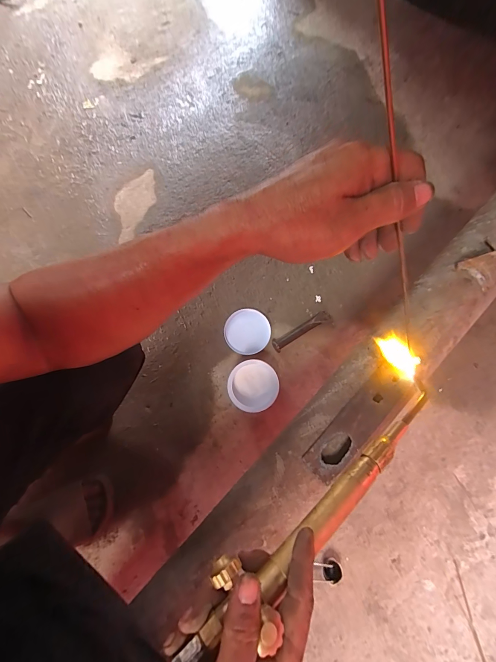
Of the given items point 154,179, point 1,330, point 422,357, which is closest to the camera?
point 1,330

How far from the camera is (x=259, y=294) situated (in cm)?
72.3

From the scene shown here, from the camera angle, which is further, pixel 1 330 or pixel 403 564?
pixel 403 564

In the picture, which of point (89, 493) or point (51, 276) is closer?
point (51, 276)

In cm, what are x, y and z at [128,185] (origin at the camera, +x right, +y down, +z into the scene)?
(-30.9, -37.6, 78.2)

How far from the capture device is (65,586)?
1.397 feet

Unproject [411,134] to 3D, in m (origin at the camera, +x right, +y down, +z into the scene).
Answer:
(0.431, -0.518, 0.797)

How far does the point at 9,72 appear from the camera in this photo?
0.84 m

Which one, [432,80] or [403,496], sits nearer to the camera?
[403,496]

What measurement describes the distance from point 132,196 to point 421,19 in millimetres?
907

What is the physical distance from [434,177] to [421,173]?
0.74 m

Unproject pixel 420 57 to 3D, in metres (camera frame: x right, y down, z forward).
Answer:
(0.471, -0.749, 0.828)

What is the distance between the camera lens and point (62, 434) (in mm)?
385

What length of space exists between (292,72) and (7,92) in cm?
79.8

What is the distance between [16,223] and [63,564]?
2.492ft

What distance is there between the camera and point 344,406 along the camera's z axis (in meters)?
0.44

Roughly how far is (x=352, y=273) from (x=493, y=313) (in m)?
0.33

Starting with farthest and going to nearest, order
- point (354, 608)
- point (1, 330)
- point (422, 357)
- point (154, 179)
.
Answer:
point (154, 179) → point (354, 608) → point (422, 357) → point (1, 330)

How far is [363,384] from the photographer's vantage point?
0.45m

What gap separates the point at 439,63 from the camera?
0.81 meters

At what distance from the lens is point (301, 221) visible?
0.19 meters

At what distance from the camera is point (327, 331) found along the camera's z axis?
0.69 meters

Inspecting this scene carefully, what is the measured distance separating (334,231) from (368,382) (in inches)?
12.48
